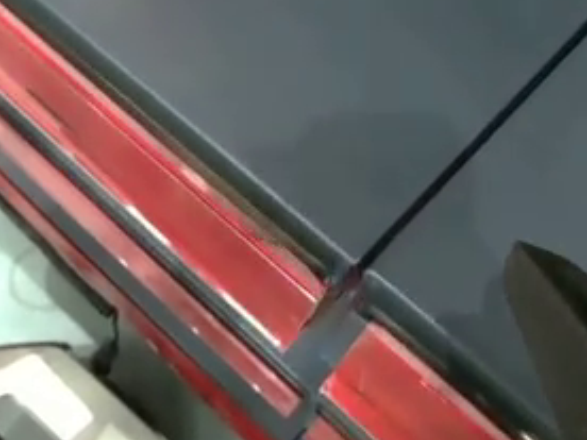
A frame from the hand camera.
### For my depth test, please say which of point column 428, row 438 and point column 162, row 390 is the farther object. Reply in plain English.
For point column 428, row 438 versus point column 162, row 390, the deeper object is point column 162, row 390.

### What's the depth to point column 317, row 115? Reply in plain English.
The camera's distance to point column 317, row 115 comes out to 22.7 centimetres.

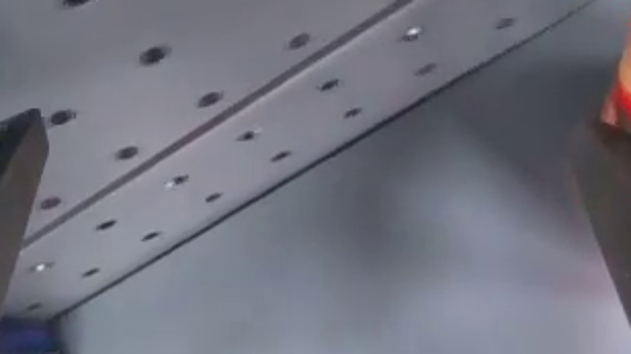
### What's the depth to point column 281, row 193? Reply in plain English.
The camera's distance to point column 281, row 193 comes out to 19.9 centimetres.

